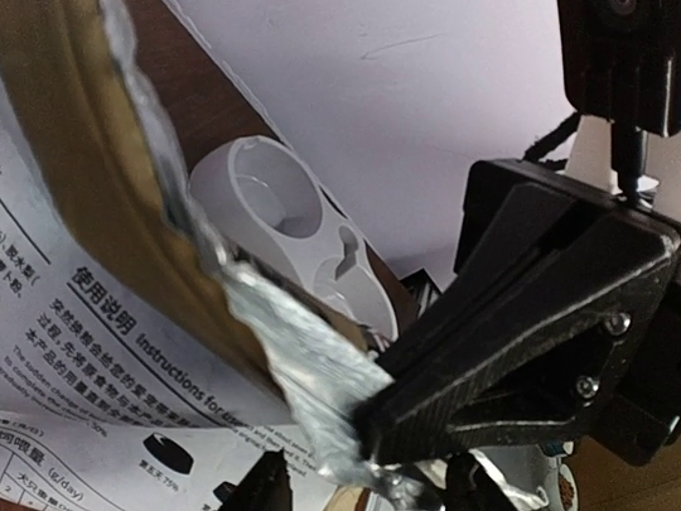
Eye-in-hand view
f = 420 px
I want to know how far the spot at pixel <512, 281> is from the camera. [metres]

Its depth is about 0.086 metres.

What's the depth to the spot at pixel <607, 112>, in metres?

Approximately 0.086 metres.

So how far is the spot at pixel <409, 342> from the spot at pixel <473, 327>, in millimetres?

They're about 13 millimetres apart.

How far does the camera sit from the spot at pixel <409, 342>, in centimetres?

About 8.0 centimetres.

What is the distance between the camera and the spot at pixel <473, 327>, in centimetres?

The depth is 7.8 centimetres.

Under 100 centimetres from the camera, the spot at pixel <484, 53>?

yes

